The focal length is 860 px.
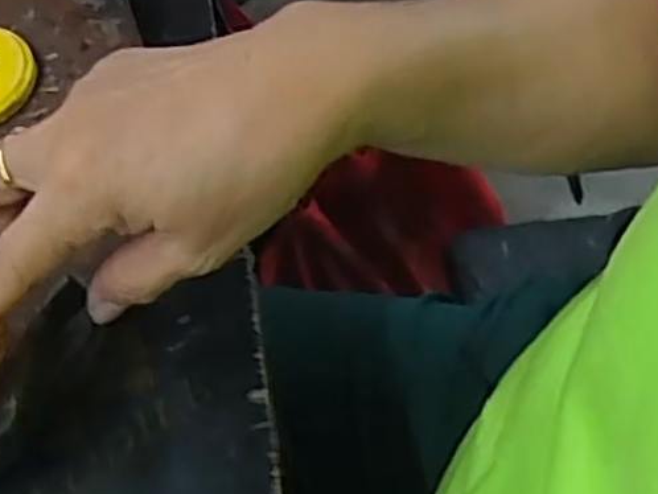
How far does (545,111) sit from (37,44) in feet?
0.87

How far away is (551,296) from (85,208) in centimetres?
31.8

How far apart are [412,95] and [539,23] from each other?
0.07m

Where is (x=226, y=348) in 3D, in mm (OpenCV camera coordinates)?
(-43, 42, 362)

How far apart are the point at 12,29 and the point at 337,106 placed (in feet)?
0.81

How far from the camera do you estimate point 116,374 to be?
358mm

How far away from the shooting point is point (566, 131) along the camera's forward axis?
325 millimetres

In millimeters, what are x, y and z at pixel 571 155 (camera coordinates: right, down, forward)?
(95, -37, 344)

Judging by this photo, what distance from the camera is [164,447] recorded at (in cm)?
33.8

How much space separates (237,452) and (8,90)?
0.682ft

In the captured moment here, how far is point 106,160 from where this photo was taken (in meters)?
0.26

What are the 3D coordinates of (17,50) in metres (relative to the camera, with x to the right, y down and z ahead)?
(-0.158, -0.100, 0.422)

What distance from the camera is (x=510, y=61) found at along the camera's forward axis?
1.001ft

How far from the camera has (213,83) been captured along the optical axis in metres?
0.26

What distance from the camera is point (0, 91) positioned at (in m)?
0.41

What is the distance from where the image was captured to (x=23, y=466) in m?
0.33

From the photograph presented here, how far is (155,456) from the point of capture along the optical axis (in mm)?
336
